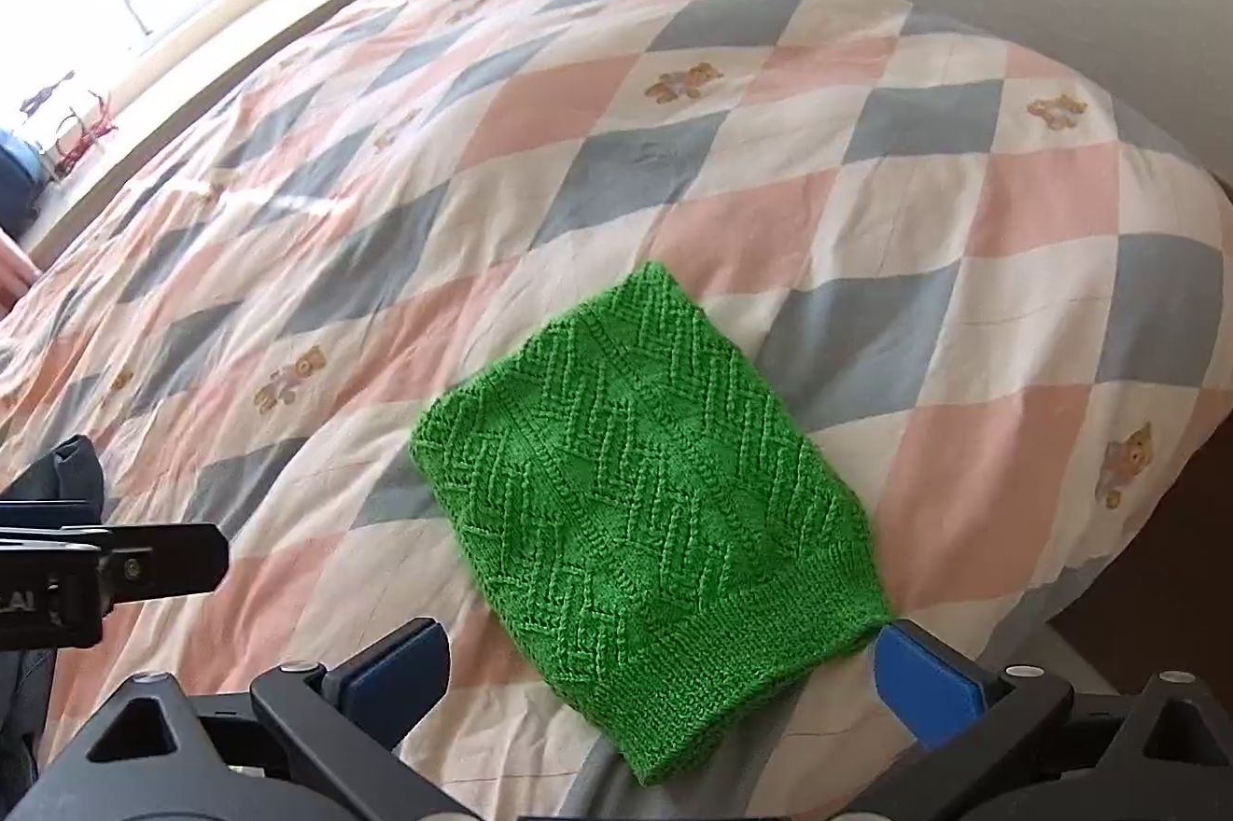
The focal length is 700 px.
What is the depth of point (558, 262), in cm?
54.6
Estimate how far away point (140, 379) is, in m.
0.655
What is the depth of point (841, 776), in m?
0.364
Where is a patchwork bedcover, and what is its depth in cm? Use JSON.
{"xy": [981, 277], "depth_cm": 44.9}
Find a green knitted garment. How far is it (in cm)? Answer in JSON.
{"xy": [654, 535], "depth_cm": 37.4}
